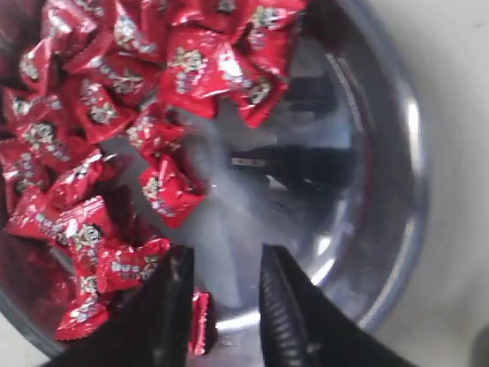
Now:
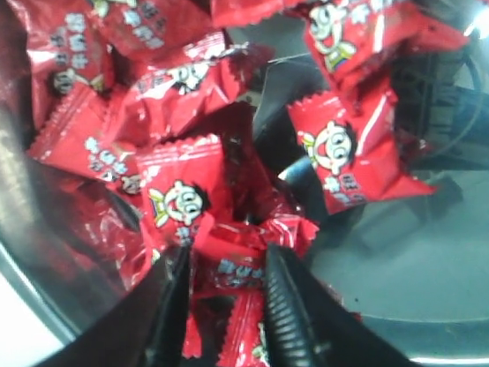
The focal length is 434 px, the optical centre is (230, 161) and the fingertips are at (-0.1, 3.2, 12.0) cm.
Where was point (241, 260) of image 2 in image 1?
[124, 261]
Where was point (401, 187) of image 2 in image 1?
[185, 197]
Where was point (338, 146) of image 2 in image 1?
[153, 186]
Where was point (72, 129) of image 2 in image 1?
[28, 210]
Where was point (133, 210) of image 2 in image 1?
[69, 260]
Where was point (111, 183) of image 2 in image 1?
[51, 238]
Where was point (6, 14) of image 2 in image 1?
out of view
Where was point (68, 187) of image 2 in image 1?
[32, 257]
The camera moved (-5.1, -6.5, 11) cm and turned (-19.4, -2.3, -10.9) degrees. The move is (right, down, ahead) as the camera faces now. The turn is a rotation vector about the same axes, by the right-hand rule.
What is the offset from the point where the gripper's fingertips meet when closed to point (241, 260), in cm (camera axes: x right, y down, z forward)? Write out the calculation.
In image 1: (124, 261)
Lens distortion: small
With the camera's turn undone = (124, 261) rotated by (19.4, 2.3, 10.9) degrees = (141, 93)
Parallax in y = 93 − 260 = -167 px
Pixels from centre = 93 − 161 = -68 px
Depth = (focal length × move down − pixels from centre × move ahead) / parallax = (434 × (-6.5) − (-68) × 11) / (-167) = (-2821 − (-748)) / (-167) = -2073 / (-167) = 12.4 cm
Right of the camera = (x − centre x) × depth / focal length = (241 − 230) × 12.4 / 434 = 0.3 cm
Down from the camera = (y − centre y) × depth / focal length = (260 − 161) × 12.4 / 434 = 2.8 cm
Offset = (right, down, depth) − fingertips = (0.3, 2.8, 12.4) − (-0.1, 3.2, 12.0) = (0.4, -0.4, 0.4) cm
Between the fingers? yes
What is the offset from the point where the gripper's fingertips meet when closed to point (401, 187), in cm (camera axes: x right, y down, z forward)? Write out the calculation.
In image 1: (185, 197)
Lens distortion: small
With the camera's turn undone = (185, 197) rotated by (19.4, 2.3, 10.9) degrees = (210, 41)
Parallax in x = 210 − 401 = -191 px
Pixels from centre = 210 − 230 = -20 px
Depth = (focal length × move right − pixels from centre × move ahead) / parallax = (434 × (-5.1) − (-20) × 11) / (-191) = (-2213.4 − (-220)) / (-191) = -1993.4 / (-191) = 10.4 cm
Right of the camera = (x − centre x) × depth / focal length = (401 − 230) × 10.4 / 434 = 4.1 cm
Down from the camera = (y − centre y) × depth / focal length = (187 − 161) × 10.4 / 434 = 0.6 cm
Offset = (right, down, depth) − fingertips = (4.1, 0.6, 10.4) − (-0.1, 3.2, 12.0) = (4.2, -2.6, -1.6) cm
Between the fingers? no
